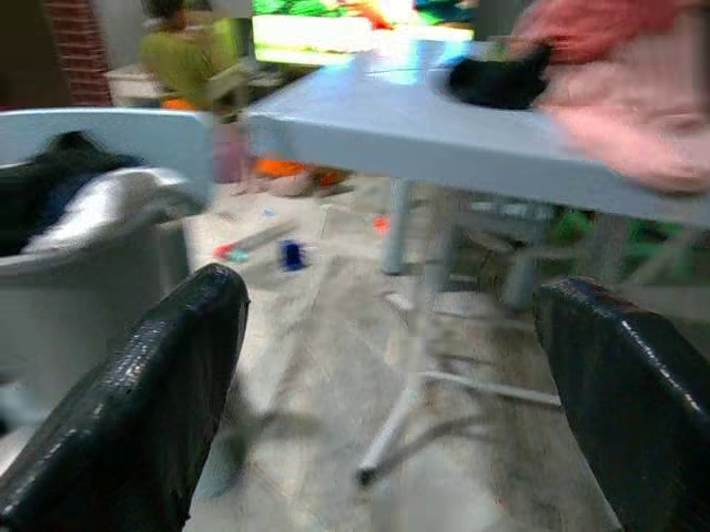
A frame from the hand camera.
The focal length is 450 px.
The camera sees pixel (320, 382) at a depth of 109.8 centimeters.
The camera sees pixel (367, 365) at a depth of 114.8 centimeters.
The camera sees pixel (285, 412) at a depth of 102.9 centimeters.
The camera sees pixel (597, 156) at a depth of 35.7 centimeters.
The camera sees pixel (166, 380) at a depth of 6.4 centimeters.
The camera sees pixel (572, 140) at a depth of 38.7 centimeters.
